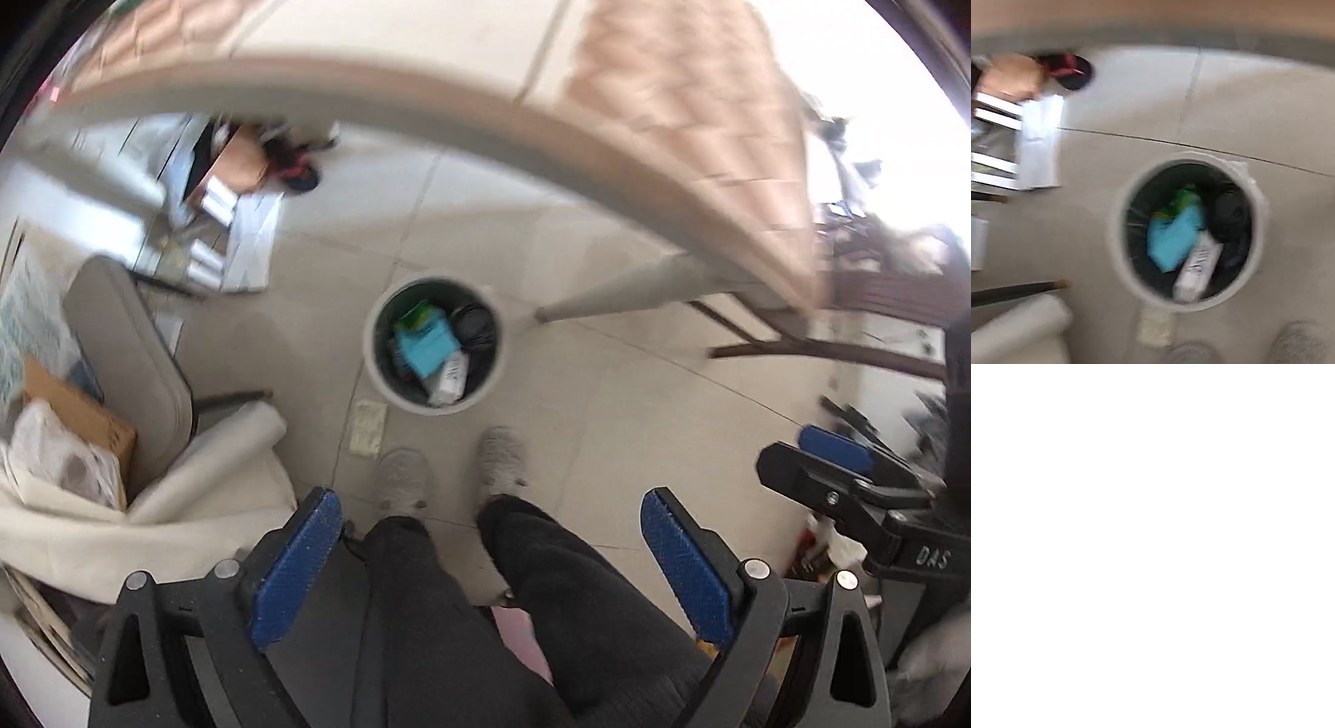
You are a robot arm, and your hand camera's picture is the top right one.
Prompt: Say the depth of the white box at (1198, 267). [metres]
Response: 0.561 metres

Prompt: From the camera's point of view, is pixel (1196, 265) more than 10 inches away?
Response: yep

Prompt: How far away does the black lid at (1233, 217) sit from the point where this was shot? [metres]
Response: 0.601 metres

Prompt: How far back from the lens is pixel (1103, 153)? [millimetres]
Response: 983 millimetres

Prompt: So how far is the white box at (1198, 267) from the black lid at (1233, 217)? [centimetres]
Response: 10.2 centimetres

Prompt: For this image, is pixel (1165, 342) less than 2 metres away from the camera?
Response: yep

